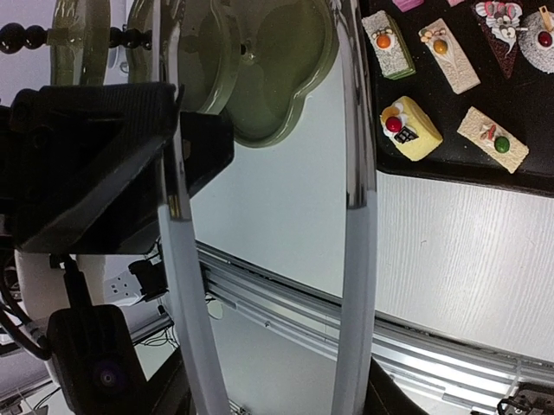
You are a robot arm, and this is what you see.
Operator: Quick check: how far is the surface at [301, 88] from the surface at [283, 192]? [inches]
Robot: 6.0 inches
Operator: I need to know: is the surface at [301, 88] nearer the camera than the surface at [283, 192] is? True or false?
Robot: true
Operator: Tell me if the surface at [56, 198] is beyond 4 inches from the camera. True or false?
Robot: false
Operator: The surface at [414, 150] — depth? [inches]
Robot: 9.8 inches
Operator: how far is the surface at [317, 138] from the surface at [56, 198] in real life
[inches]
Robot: 12.8 inches
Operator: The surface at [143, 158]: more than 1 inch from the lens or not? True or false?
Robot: true
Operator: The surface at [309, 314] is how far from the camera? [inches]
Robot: 17.6 inches
